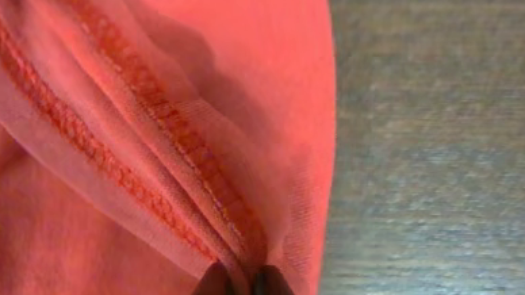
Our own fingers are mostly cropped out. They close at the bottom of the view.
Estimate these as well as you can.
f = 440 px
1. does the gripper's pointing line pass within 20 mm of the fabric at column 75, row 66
no
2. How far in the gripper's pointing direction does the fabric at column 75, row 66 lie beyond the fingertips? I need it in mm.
35 mm
